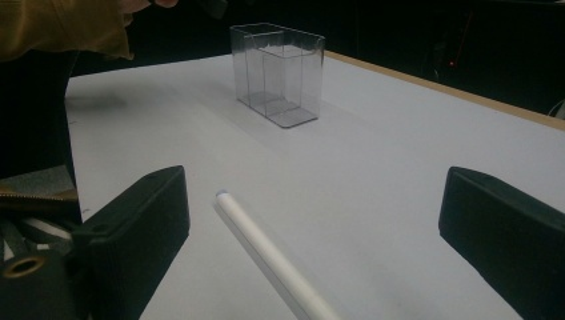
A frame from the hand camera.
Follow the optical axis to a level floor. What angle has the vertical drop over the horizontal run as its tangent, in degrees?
about 33 degrees

